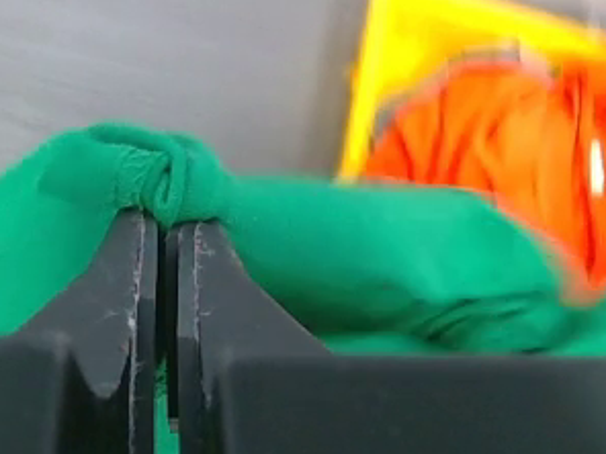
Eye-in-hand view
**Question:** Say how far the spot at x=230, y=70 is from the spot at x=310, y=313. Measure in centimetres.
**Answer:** 41.6 centimetres

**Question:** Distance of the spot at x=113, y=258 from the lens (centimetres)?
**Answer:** 11.0 centimetres

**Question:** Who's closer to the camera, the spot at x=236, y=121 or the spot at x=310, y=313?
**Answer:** the spot at x=310, y=313

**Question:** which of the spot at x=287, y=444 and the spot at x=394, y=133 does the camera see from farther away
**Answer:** the spot at x=394, y=133

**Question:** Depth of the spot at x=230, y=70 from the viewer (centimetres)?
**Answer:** 56.4 centimetres

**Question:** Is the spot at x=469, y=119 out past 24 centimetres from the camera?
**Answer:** yep

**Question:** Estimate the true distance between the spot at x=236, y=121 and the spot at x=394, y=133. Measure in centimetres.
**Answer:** 10.9 centimetres

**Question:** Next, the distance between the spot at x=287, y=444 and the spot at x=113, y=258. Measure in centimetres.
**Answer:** 8.1 centimetres

